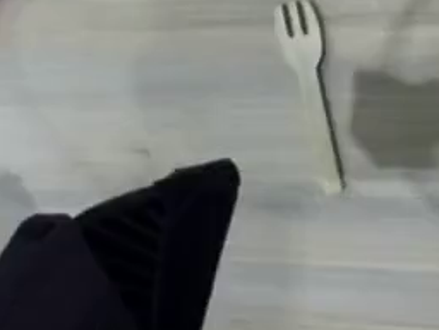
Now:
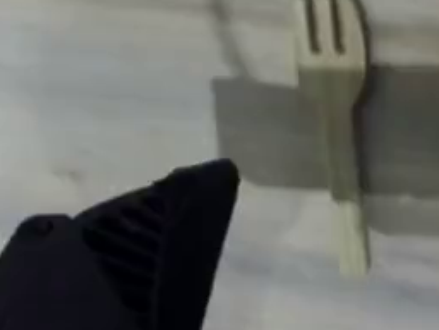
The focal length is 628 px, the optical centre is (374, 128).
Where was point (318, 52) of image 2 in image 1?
[292, 35]
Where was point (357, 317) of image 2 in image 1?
[342, 234]
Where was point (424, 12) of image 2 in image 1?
[352, 2]
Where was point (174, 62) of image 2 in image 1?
[208, 60]
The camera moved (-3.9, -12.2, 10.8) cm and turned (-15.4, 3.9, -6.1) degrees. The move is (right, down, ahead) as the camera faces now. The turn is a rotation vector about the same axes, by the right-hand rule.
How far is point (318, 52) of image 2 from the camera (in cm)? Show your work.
Same point in image 1: (292, 35)
Lens distortion: small
Without the rotation = (292, 35) rotated by (15.4, -3.9, 6.1) degrees = (260, -163)
Disparity in y = -163 - 52 = -215 px
Pixels from centre = -163 - 128 = -291 px
Depth = (focal length * move down - pixels from centre * move ahead) / disparity = (628 * (-12.2) - (-291) * 10.8) / (-215) = (-7661.6 - (-3142.8)) / (-215) = -4518.8 / (-215) = 21.0 cm
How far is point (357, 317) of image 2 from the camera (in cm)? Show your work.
Same point in image 1: (342, 234)
Lens distortion: small
Without the rotation = (342, 234) rotated by (15.4, -3.9, 6.1) degrees = (297, 58)
Disparity in y = 58 - 317 = -259 px
Pixels from centre = 58 - 128 = -70 px
Depth = (focal length * move down - pixels from centre * move ahead) / disparity = (628 * (-12.2) - (-70) * 10.8) / (-259) = (-7661.6 - (-756)) / (-259) = -6905.6 / (-259) = 26.7 cm
